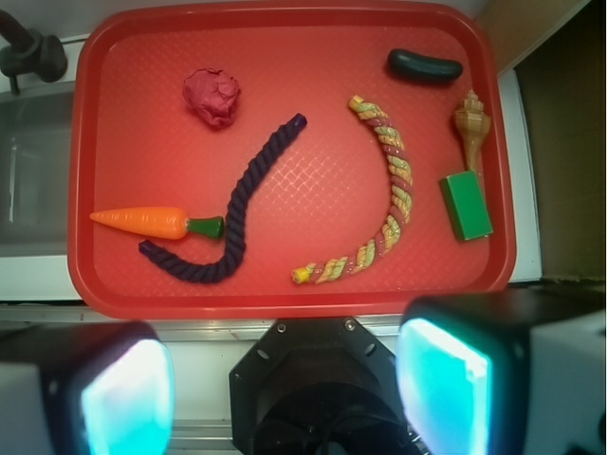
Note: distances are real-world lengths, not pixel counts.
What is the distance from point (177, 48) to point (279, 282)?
239 mm

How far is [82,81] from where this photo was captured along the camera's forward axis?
10.78 inches

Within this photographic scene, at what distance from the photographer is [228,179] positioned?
0.278 meters

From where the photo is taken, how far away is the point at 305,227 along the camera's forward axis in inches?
10.86

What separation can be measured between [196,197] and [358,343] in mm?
185

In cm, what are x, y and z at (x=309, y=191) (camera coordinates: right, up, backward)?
(1.9, 3.6, -27.8)

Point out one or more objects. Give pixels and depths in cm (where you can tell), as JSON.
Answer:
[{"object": "tray", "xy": [85, 161], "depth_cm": 27.0}, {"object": "blue rope", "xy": [243, 204]}, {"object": "carrot", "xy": [156, 223], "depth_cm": 26.3}]

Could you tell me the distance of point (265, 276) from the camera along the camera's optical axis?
0.893ft

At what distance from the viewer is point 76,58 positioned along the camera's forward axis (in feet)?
0.984

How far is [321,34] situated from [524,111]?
0.216 meters

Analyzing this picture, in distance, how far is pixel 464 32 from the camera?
0.284 metres

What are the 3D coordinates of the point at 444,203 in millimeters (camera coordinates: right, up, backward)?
(141, 26, -279)

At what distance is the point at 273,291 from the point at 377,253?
0.096 meters

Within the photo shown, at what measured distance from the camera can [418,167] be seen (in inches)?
11.06

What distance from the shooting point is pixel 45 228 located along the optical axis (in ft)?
0.953
